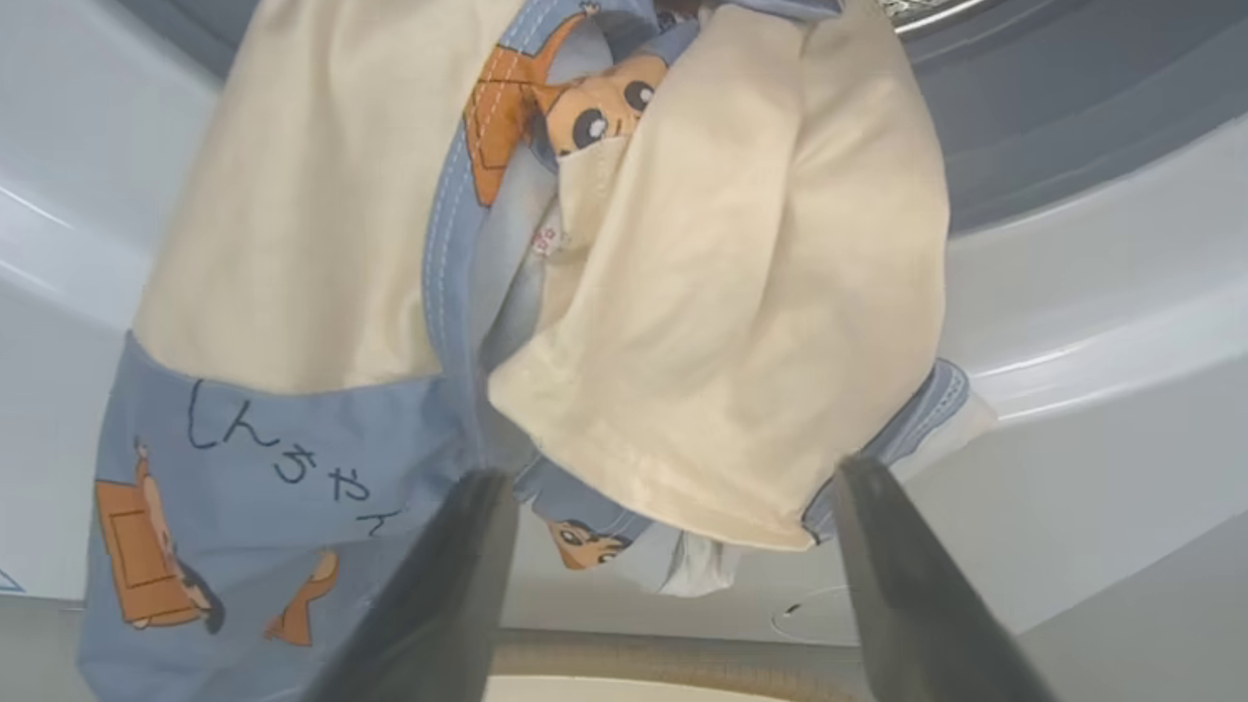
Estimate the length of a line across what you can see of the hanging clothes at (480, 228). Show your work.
Real size ~ 21.0 cm
Endpoints: (121, 361), (911, 70)
Size in pixels = sqrt((911 - 121)**2 + (361 - 70)**2) = 842 px
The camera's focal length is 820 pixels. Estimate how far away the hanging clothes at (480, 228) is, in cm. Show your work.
Depth = focal length * real size / size in pixels = 820 * 21.0 / 842 = 20.5 cm
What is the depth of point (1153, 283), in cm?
25.0
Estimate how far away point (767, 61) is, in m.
0.205
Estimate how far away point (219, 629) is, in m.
0.214
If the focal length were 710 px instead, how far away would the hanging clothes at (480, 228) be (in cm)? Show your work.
Depth = focal length * real size / size in pixels = 710 * 21.0 / 842 = 17.7 cm
